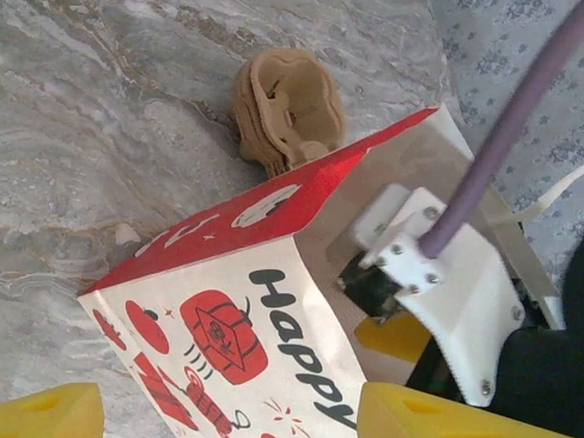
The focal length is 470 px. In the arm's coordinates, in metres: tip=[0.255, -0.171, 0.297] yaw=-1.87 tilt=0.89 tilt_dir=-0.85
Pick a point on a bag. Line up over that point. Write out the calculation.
Bag: at (230, 320)
Spot straight below the gripper: (12, 376)
Offset right in the picture ≈ 0.053 m
Offset up in the picture ≈ 0.026 m
Picture right, in the arm's axes = (cos(yaw), sin(yaw)) = (cos(-1.87), sin(-1.87)) = (-0.295, -0.956)
Picture up, in the arm's axes = (-sin(yaw), cos(yaw)) = (0.956, -0.295)
Move = offset right × picture right + offset up × picture up = 0.053 × (-0.295, -0.956) + 0.026 × (0.956, -0.295) = (0.009, -0.058) m
Target = tip + move = (0.255, -0.171) + (0.009, -0.058) = (0.264, -0.229) m
Length of the move = √(0.009² + (-0.058)²) = 0.059 m
Already lined up (within 0.02 m)? 0.059 ≥ 0.02, so no
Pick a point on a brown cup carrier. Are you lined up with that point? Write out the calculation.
Brown cup carrier: at (287, 108)
Spot straight below the gripper: (12, 376)
Offset right in the picture ≈ 0.226 m
Offset up in the picture ≈ 0.260 m
Picture right, in the arm's axes = (cos(yaw), sin(yaw)) = (cos(-1.87), sin(-1.87)) = (-0.295, -0.956)
Picture up, in the arm's axes = (-sin(yaw), cos(yaw)) = (0.956, -0.295)
Move = offset right × picture right + offset up × picture up = 0.226 × (-0.295, -0.956) + 0.260 × (0.956, -0.295) = (0.182, -0.293) m
Target = tip + move = (0.255, -0.171) + (0.182, -0.293) = (0.437, -0.464) m
Length of the move = √(0.182² + (-0.293)²) = 0.345 m
Lined up (within 0.02 m)? 0.345 ≥ 0.02, so no
